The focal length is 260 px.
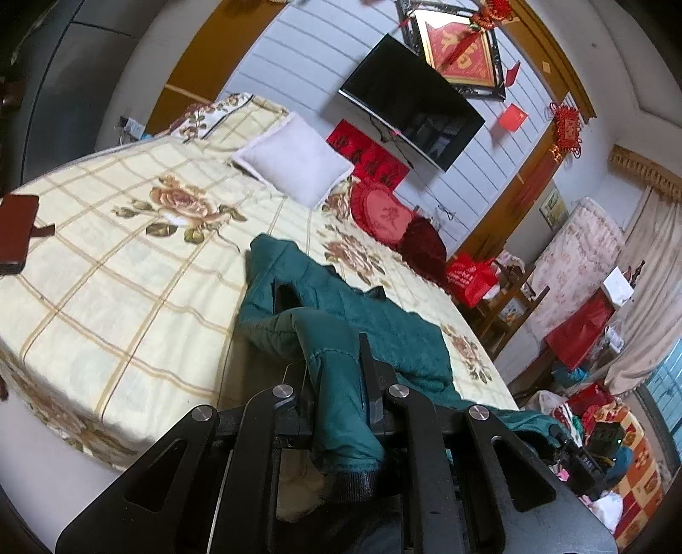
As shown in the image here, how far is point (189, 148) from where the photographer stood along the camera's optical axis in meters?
0.66

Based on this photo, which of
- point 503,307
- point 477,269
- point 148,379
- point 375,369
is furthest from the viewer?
point 477,269

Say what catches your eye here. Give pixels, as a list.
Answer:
- green jacket (384, 333)

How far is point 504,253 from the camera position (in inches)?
60.90

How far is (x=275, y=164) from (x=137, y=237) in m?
0.69

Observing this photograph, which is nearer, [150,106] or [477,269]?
[150,106]

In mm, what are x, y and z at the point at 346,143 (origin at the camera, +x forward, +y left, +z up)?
(1271, -45, 724)

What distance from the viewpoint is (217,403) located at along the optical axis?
8.98 inches

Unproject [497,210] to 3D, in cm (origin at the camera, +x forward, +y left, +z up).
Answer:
(156.1, -112.5, 48.5)

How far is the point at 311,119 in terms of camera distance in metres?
1.17

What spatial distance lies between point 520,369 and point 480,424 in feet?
7.31

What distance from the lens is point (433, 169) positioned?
4.581 feet

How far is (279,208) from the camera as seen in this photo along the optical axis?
781 mm

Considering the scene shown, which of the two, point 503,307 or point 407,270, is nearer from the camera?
point 407,270

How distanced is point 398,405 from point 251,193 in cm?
73.9

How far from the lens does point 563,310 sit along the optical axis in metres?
1.45

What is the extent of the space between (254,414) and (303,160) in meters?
1.02

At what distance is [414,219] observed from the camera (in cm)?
150.6
